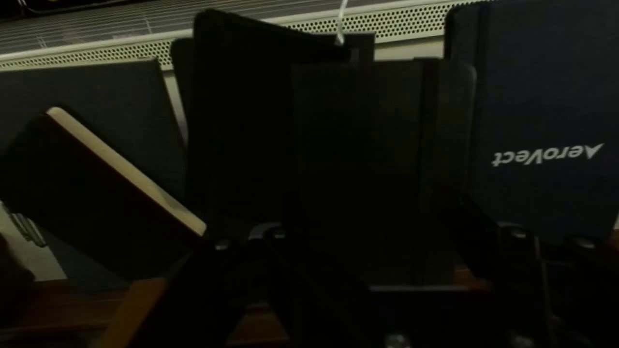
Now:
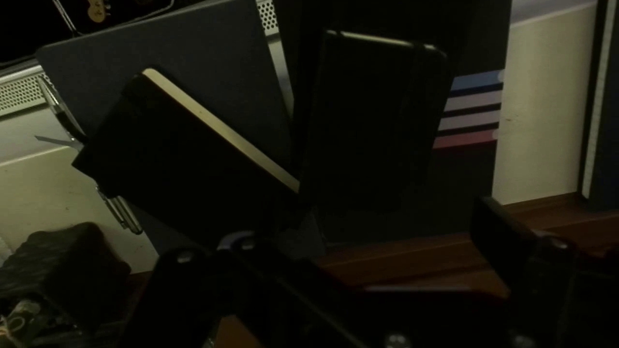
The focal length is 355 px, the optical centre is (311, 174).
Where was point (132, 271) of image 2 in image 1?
[36, 279]
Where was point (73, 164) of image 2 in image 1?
out of view
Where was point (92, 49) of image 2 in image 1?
[1, 84]
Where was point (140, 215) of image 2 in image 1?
[47, 234]
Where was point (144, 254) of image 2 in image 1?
[47, 265]
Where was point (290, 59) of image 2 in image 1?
[188, 117]
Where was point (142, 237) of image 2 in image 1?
[45, 250]
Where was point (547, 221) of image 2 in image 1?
hidden
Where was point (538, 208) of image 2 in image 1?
hidden
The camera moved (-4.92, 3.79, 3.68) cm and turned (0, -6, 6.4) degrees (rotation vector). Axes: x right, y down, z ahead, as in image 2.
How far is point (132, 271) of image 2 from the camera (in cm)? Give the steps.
In image 1: (36, 279)
Lens distortion: small
With the camera's turn undone = (36, 279) rotated by (0, 6, -6.4) degrees = (103, 298)
Shift in x = 103 - 132 = -29 px
Pixels from centre = 103 - 311 = -208 px
Depth = (focal length × move right - pixels from centre × move ahead) / shift = (355 × (-4.92) - (-208) × 3.68) / (-29) = (-1746.6 - (-765.44)) / (-29) = -981.16 / (-29) = 33.8 cm
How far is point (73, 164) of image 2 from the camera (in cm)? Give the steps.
In image 1: out of view, so can't triangulate
Depth by eye ≈ 24.0 cm
